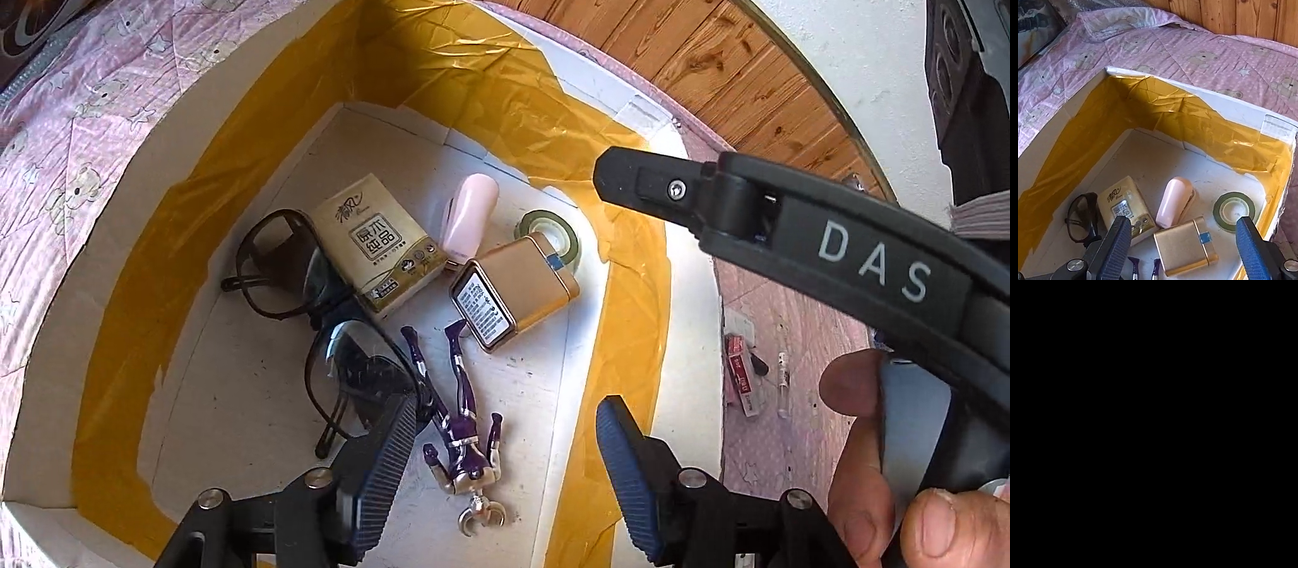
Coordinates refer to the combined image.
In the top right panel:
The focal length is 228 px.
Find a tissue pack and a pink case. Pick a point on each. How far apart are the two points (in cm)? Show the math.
Tissue pack: pixel (1125, 202), depth ~ 25.5 cm
Pink case: pixel (1175, 202), depth ~ 23.7 cm
Gap in the image plane ~ 5.8 cm
Depth gap = 25.5 - 23.7 = 1.8 cm
Distance = sqrt(gap in the image plane**2 + depth gap**2) = sqrt(5.8**2 + 1.8**2) = 6.1 cm
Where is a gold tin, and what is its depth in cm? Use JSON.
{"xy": [1186, 246], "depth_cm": 20.3}
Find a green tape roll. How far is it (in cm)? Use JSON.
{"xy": [1234, 207], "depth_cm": 25.5}
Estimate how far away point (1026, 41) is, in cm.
49.8
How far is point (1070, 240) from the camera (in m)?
0.26
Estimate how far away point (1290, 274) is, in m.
0.07
